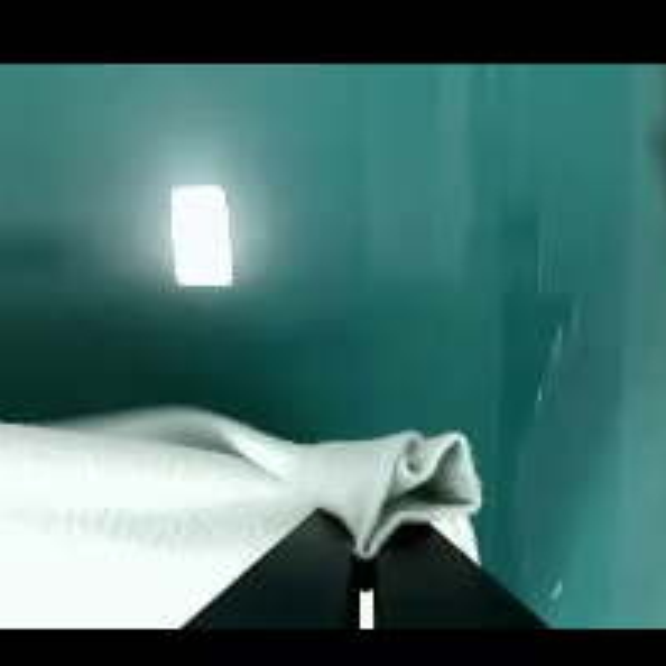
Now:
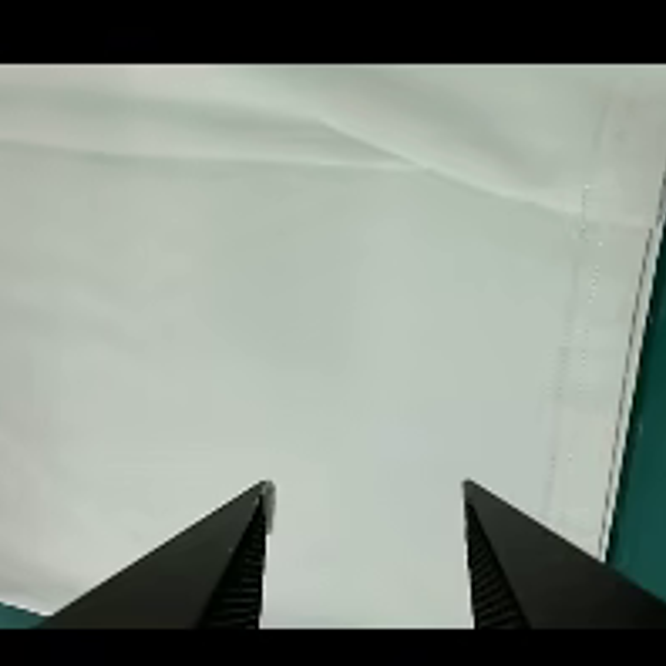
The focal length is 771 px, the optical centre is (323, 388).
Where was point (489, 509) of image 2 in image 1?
on the gripper
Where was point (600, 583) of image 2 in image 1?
on the gripper
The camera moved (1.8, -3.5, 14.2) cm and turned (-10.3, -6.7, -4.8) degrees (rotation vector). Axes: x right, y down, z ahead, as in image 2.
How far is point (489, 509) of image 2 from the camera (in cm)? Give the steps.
Match in image 1: it moves with the camera, so can't triangulate
Depth ≈ 14.7 cm
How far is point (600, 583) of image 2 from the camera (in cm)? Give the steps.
Match in image 1: it moves with the camera, so can't triangulate
Depth ≈ 11.4 cm
